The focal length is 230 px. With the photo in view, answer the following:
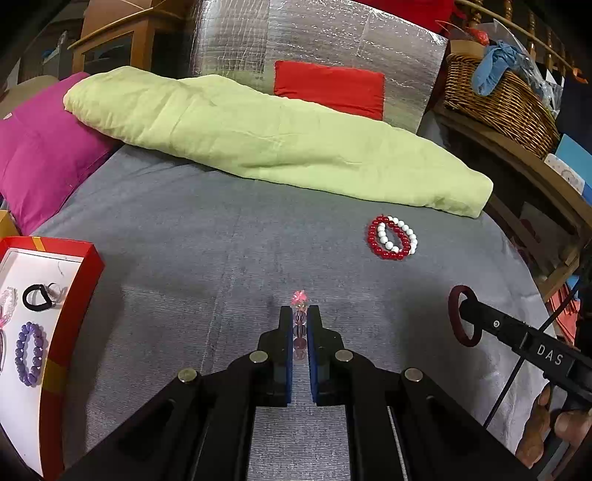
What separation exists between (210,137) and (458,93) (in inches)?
30.27

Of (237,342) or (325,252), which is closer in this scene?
(237,342)

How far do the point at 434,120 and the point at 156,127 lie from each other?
3.438 feet

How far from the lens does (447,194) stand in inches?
13.57

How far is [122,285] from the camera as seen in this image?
16.2 centimetres

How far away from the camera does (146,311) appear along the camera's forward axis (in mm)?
154

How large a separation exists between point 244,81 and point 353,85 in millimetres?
410

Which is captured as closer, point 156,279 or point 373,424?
point 373,424

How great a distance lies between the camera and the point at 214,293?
0.182 metres

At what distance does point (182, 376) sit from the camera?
0.064 meters

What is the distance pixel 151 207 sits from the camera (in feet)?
0.791

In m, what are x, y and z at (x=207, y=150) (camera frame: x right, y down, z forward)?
(-0.124, -0.146, 0.281)

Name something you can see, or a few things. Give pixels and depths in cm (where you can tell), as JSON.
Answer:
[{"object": "magenta pillow", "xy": [37, 148]}, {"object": "red cushion", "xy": [329, 89], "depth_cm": 63.1}, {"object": "silver quilted panel", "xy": [333, 41]}, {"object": "red-rimmed box", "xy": [78, 296]}, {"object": "folded pale green blanket", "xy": [281, 144], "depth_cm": 29.5}, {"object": "clear pink bead bracelet", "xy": [300, 307]}]

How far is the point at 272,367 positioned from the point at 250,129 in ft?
0.977

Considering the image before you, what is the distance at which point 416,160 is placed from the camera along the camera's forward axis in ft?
1.167

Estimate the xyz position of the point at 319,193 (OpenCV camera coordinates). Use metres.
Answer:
(0.036, -0.088, 0.325)

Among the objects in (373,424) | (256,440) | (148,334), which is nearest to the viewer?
(373,424)

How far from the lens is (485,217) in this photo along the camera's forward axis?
0.414 meters
